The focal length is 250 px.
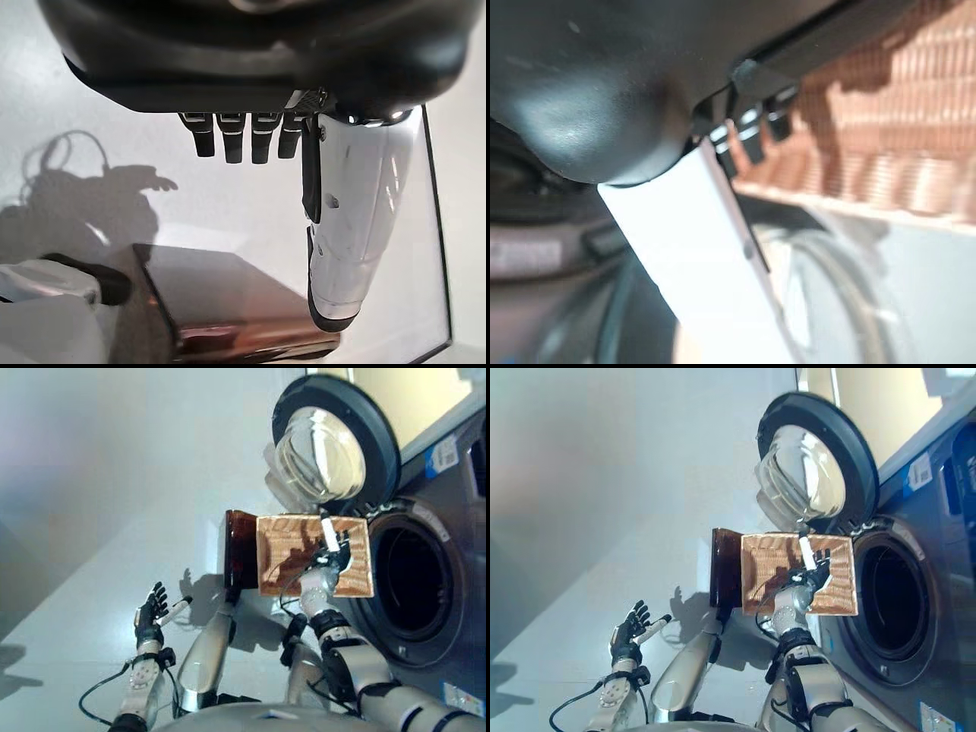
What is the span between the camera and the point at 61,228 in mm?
438

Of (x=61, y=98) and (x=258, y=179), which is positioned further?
(x=258, y=179)

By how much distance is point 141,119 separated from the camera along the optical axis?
51.2 cm

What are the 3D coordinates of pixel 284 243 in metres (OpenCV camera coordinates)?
(0.093, 0.177, 0.665)

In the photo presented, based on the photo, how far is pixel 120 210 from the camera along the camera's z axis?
485mm

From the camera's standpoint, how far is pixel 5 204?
406 mm

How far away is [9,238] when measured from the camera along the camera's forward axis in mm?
404

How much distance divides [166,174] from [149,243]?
5.75 inches

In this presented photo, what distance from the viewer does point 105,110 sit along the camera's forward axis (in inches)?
19.03

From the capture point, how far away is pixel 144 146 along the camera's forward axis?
20.16 inches

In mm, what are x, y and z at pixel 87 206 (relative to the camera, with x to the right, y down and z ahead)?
(-302, 53, 459)

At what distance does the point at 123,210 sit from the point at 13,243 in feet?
0.556

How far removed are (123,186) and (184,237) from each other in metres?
0.162

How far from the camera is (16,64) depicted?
426 millimetres

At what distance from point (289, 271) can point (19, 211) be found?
59.2 centimetres

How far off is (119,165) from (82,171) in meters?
0.062

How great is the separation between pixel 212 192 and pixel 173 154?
4.89 inches

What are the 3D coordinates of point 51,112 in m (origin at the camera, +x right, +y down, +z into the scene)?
(-0.358, -0.118, 0.444)

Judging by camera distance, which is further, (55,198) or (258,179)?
(258,179)

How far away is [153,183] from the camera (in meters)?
0.517

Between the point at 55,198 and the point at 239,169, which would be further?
the point at 239,169
